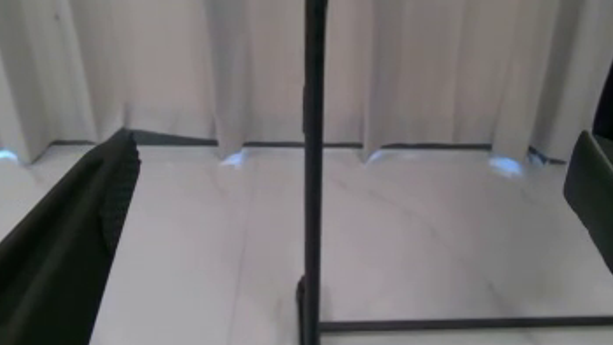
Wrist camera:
**If I drew a straight line from the surface at [204, 128] to the surface at [459, 18], how long would it be, in metres? Roughly is fine.**
Approx. 0.8 metres

**If I drew a straight line from the surface at [400, 16] to the surface at [128, 258], how long would it be, in metres? Roughly is fine.**
Approx. 0.9 metres

**If I drew a straight line from the surface at [167, 137] to the surface at [225, 258], how long would it be, in metres? Roughly is fine.**
Approx. 0.5 metres

